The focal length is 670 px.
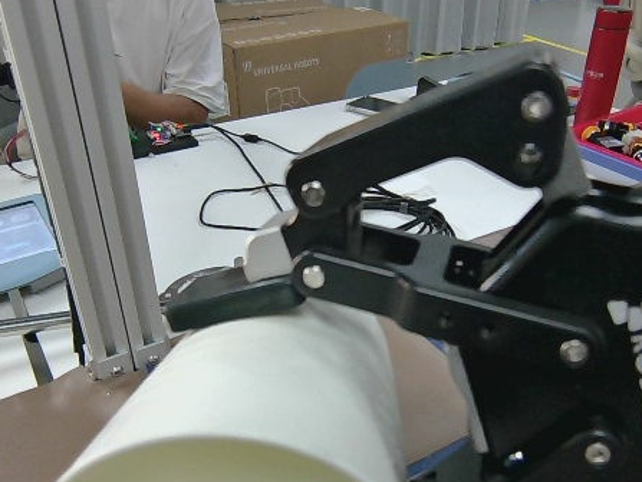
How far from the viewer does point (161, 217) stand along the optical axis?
0.989 metres

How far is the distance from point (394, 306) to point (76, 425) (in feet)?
1.483

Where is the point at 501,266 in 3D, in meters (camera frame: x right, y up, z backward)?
(0.040, -0.005, -0.144)

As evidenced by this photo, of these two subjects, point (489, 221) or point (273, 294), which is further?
point (489, 221)

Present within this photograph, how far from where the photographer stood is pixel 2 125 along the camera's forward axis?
158.8 cm

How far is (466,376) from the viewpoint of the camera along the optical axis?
0.152 meters

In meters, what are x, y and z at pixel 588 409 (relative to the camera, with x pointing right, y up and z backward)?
(0.060, -0.038, -0.143)

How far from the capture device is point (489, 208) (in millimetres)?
1008

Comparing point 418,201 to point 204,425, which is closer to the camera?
point 204,425

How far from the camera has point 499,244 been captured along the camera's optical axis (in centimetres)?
15.3

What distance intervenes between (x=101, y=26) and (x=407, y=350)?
0.361 metres

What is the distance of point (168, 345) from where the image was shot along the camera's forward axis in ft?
1.907

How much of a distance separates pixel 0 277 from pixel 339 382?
741 millimetres

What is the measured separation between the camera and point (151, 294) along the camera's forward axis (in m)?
0.552

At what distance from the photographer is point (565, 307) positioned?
14.0 centimetres

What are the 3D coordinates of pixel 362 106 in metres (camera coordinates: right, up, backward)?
(0.086, 0.275, -1.382)

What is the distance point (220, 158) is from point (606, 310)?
3.512 feet

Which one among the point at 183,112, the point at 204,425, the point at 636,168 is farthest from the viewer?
the point at 183,112

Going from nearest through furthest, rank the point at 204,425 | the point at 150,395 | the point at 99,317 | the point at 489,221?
the point at 204,425, the point at 150,395, the point at 99,317, the point at 489,221

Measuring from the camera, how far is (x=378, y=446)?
0.467 feet

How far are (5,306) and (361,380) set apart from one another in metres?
0.734

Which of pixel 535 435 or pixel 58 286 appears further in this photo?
pixel 58 286

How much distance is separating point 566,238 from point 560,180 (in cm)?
1.2
